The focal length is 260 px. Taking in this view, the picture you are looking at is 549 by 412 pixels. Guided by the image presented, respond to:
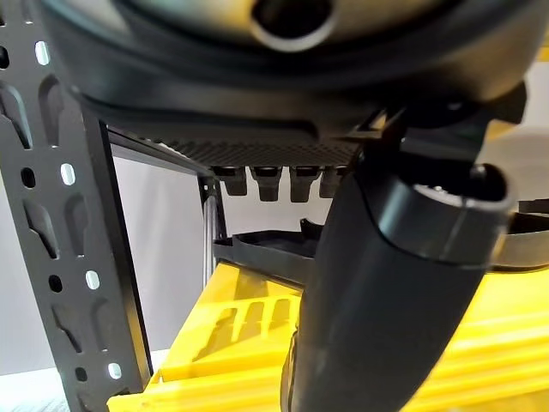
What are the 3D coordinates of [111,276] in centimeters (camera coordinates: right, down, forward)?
(-11.6, 4.0, 17.2)

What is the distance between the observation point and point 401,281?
6.1 centimetres

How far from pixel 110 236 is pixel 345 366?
0.544 feet

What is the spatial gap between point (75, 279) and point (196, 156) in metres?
0.15

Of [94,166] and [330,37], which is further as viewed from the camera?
[94,166]

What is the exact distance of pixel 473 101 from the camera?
54 mm

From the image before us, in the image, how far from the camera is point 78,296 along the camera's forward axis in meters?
0.17

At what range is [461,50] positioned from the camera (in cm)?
4.6

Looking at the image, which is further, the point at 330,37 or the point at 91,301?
the point at 91,301

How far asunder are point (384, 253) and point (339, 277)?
0.01m

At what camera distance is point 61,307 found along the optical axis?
0.571 ft

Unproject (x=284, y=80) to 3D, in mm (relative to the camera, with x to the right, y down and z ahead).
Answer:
(-1, -27, 51)

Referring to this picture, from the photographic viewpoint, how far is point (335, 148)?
0.07 m

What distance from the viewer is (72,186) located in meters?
0.16

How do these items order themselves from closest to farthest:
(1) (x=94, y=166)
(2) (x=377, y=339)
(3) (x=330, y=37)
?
(3) (x=330, y=37)
(2) (x=377, y=339)
(1) (x=94, y=166)

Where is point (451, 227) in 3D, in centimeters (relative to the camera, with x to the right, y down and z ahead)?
(3.4, 0.2, 5.4)

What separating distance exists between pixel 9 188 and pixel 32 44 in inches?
3.37

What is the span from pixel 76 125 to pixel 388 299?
7.37 inches

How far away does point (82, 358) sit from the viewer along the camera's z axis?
179 millimetres

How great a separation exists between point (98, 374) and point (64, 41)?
8.50 inches

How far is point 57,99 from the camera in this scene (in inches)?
5.87

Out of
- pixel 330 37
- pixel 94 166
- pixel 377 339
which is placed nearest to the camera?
pixel 330 37
